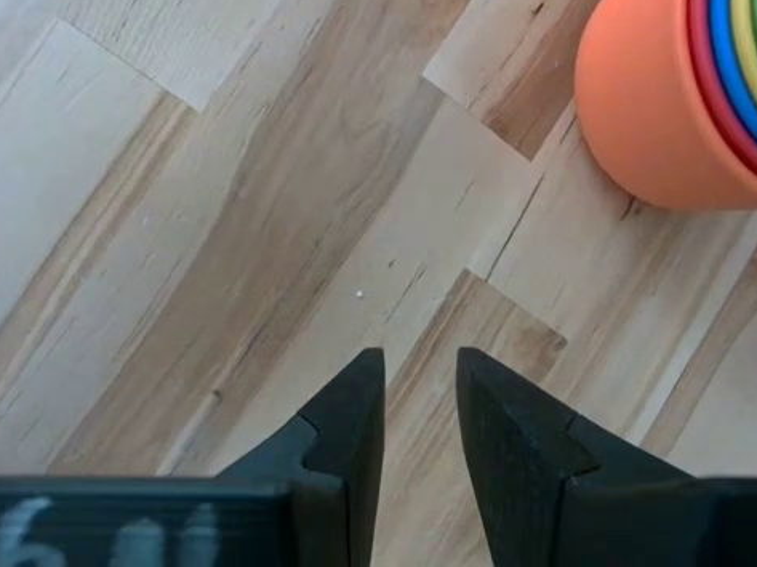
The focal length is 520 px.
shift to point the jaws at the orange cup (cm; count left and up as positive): [-6.0, +4.3]
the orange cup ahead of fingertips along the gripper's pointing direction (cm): 3.8
